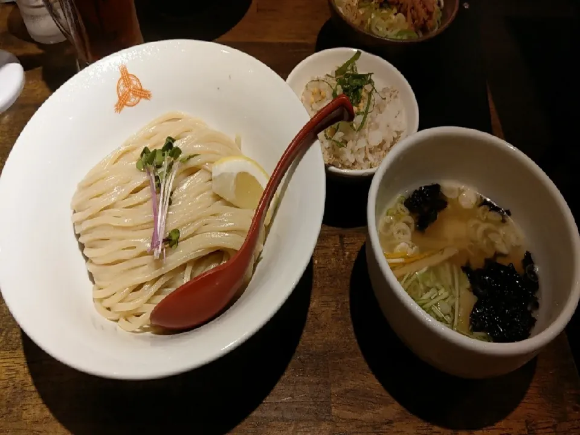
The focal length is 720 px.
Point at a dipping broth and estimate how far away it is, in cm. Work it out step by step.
Location: (462, 261)
Edge pixels: (399, 197), (530, 332)
Size in the image = √((530 - 399)² + (332 - 197)²) = 188 px
True size ≈ 14.2 cm
Depth = focal length · true size / size in the image = 720 · 14.2 / 188 = 54.4 cm
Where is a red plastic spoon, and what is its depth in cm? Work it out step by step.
Location: (234, 270)
Edge pixels: (176, 328), (344, 96)
Size in the image = √((344 - 176)² + (328 - 96)²) = 286 px
True size ≈ 19.2 cm
Depth = focal length · true size / size in the image = 720 · 19.2 / 286 = 48.3 cm
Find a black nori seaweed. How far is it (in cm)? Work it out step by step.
Location: (504, 299)
Edge pixels: (494, 257), (506, 341)
Size in the image = √((506 - 494)² + (341 - 257)²) = 85 px
True size ≈ 6.2 cm
Depth = focal length · true size / size in the image = 720 · 6.2 / 85 = 52.5 cm
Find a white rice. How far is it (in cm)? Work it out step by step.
Location: (347, 134)
Edge pixels: (302, 101), (397, 141)
Size in the image = √((397 - 302)² + (141 - 101)²) = 103 px
True size ≈ 8.9 cm
Depth = focal length · true size / size in the image = 720 · 8.9 / 103 = 62.2 cm
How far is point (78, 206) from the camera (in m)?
0.53
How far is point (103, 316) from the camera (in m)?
0.50
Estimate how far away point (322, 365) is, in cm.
52.9
